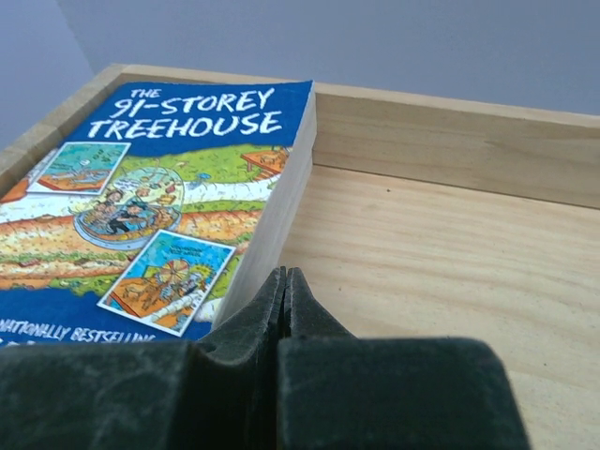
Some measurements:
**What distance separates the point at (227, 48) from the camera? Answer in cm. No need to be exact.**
52 centimetres.

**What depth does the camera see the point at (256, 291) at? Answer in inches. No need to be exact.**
6 inches.

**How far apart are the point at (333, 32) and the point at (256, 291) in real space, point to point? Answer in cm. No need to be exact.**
40 centimetres.

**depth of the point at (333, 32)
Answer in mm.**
448 millimetres.

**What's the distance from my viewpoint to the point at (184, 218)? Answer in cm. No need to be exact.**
15 centimetres.

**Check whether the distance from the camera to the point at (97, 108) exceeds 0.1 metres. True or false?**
True.

